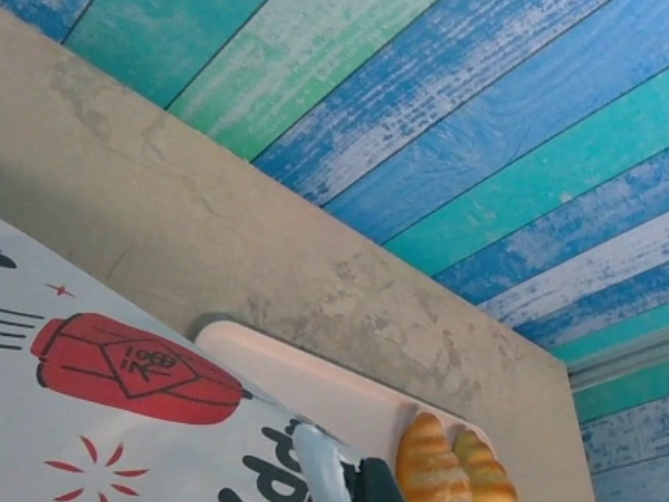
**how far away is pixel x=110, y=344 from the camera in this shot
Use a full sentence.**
The estimated depth of pixel x=110, y=344 from the camera is 246 mm.

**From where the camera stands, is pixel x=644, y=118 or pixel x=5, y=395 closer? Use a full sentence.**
Checking pixel x=644, y=118 against pixel x=5, y=395, the one with less depth is pixel x=5, y=395.

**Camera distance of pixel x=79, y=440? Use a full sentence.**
The camera sees pixel x=79, y=440 at a depth of 200 mm.

